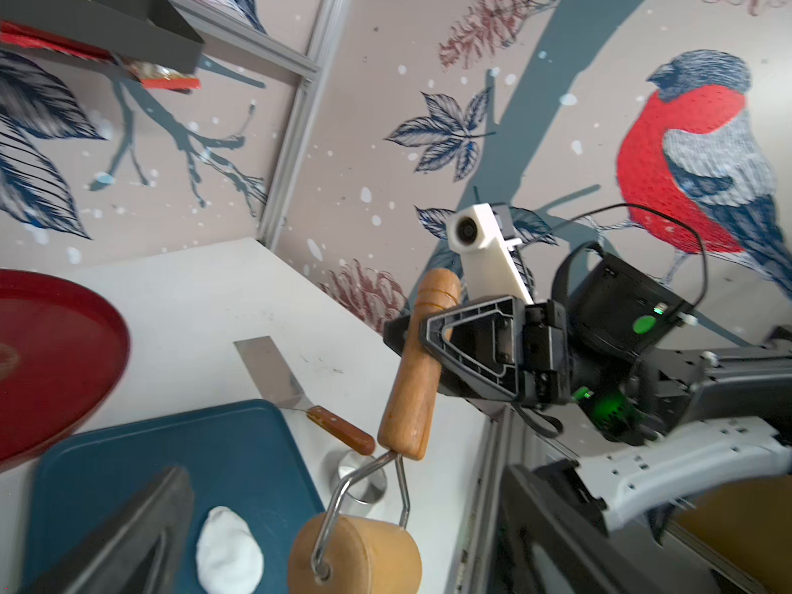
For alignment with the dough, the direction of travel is left.
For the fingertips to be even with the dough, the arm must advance 12.4 cm.
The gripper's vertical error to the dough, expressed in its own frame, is 27.8 cm down.
